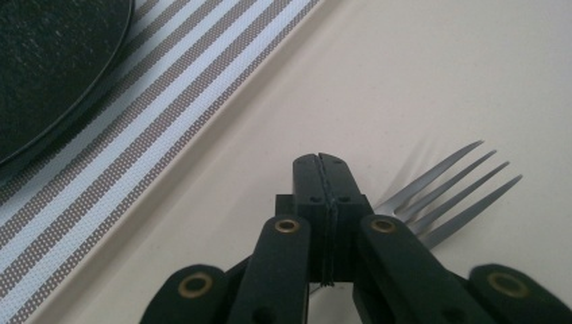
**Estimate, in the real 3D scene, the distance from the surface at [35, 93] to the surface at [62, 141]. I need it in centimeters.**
The real-world distance between the surface at [35, 93] and the surface at [62, 141] is approximately 3.8 centimeters.

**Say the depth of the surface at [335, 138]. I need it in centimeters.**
Relative to the camera, the surface at [335, 138] sits at a depth of 13.8 centimeters.

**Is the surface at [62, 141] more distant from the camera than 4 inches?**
Yes

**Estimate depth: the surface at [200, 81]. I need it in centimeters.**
From the viewpoint of this photo, the surface at [200, 81] is 17.0 centimeters away.

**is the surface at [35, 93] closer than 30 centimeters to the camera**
Yes

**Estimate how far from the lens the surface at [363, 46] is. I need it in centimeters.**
The depth of the surface at [363, 46] is 16.1 centimeters.

